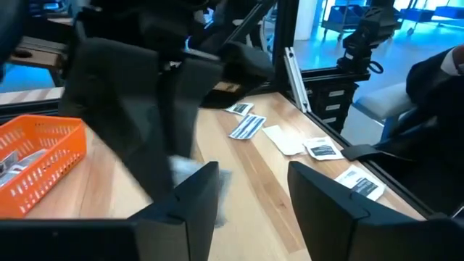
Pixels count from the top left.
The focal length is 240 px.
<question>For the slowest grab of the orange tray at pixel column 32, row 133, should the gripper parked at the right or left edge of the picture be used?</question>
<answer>right</answer>
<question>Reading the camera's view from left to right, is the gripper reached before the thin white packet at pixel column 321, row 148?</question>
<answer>yes</answer>
